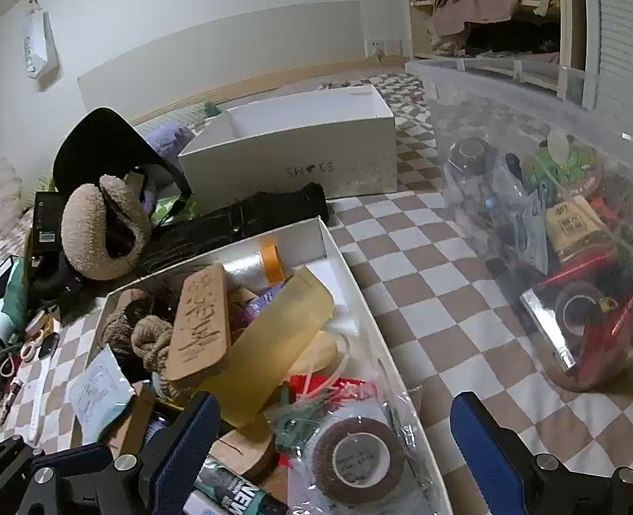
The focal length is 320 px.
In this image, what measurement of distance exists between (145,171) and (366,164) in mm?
366

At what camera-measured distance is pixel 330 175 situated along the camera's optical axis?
442 mm

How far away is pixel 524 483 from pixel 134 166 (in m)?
0.553

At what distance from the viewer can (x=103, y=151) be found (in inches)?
15.76

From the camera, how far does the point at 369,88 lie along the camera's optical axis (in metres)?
0.583

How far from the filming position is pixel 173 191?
50.5 centimetres

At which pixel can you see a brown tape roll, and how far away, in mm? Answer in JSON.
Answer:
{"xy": [357, 459], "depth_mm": 133}

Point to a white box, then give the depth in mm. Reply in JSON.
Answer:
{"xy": [292, 157], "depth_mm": 424}

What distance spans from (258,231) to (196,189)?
145 mm

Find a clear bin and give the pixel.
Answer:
(596, 241)

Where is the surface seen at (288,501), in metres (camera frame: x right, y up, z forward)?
(-0.019, -0.136, 0.145)

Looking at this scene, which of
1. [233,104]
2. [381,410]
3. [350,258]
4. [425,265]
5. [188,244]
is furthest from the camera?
[233,104]

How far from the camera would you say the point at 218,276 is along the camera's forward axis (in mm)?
278

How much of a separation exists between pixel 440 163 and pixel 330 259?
196mm

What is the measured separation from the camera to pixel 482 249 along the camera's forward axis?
0.316 meters

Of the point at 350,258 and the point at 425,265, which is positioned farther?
the point at 350,258

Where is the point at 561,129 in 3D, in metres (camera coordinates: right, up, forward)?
(0.120, 0.071, 0.120)

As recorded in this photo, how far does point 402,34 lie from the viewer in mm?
1164

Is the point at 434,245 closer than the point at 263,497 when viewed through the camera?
No

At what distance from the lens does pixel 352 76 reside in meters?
1.129
